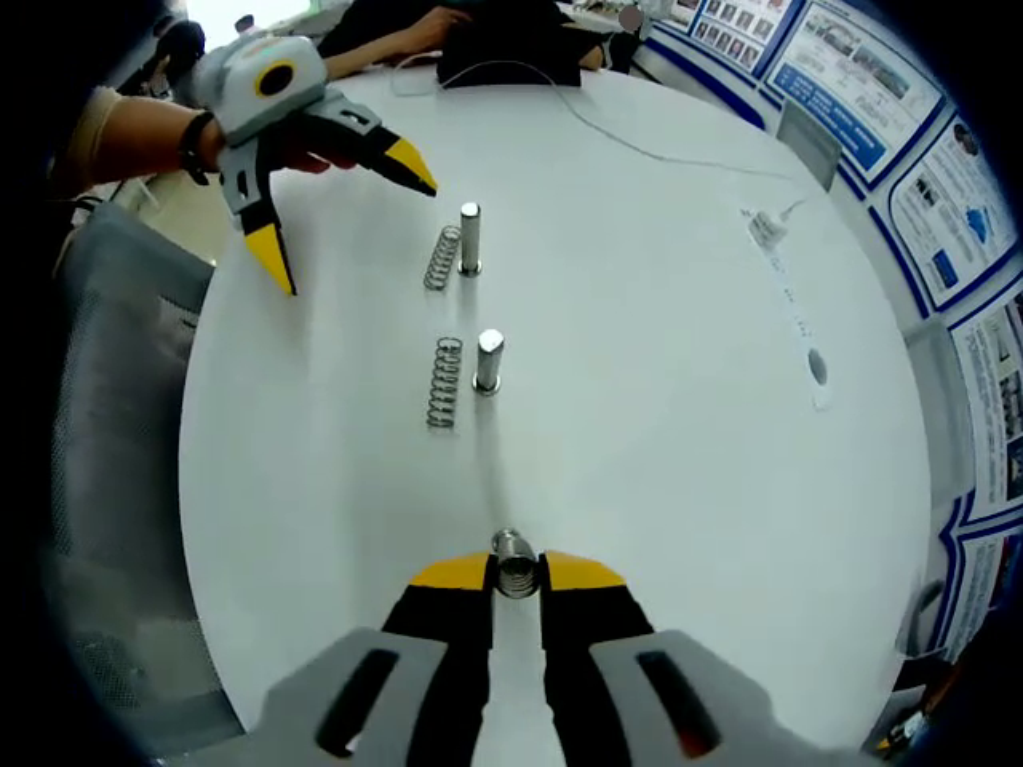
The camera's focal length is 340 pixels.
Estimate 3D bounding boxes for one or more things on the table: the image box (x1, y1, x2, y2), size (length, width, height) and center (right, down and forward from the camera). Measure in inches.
1. silver metal pin: [472, 329, 505, 396]; [0.5, 0.5, 2.2]; [-0.5, -0.3, 6.9] in
2. silver metal pin: [459, 201, 481, 276]; [0.4, 0.4, 2.3]; [-1.1, -3.5, 7.9] in

